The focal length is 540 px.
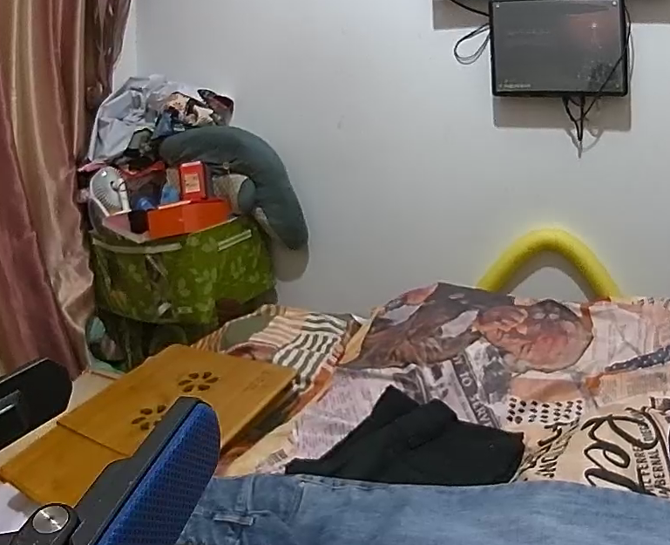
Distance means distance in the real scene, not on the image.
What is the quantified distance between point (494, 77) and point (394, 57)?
0.361 m

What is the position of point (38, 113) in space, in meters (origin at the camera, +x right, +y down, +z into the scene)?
(-1.120, -0.556, 1.716)

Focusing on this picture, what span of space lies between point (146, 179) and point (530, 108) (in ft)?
4.449

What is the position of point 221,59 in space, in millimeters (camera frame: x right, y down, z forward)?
(-466, -810, 1956)

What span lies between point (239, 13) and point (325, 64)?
0.444 m

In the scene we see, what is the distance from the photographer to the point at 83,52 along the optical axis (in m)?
1.864

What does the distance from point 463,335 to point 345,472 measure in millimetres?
337

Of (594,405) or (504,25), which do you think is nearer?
(594,405)

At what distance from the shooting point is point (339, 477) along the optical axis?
67.1 centimetres

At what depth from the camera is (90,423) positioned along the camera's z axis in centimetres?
87.9

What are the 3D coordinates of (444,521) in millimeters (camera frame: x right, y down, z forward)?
(100, 249, 488)

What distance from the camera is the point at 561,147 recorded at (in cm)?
147.8

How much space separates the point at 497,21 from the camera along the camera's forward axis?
1385 millimetres

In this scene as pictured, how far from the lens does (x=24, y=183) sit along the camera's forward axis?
1.690 m

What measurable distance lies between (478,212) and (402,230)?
0.905ft

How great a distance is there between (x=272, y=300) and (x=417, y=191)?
0.739 meters

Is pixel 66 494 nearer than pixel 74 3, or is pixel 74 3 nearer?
pixel 66 494

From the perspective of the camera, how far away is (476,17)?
1.478 metres

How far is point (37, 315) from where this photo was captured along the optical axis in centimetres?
164.7

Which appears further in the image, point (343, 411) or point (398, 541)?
point (343, 411)

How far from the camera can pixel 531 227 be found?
1.596 m

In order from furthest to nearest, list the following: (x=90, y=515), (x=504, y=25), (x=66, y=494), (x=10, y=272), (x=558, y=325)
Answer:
1. (x=10, y=272)
2. (x=504, y=25)
3. (x=558, y=325)
4. (x=66, y=494)
5. (x=90, y=515)

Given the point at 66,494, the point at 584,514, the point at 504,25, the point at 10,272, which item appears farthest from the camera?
the point at 10,272
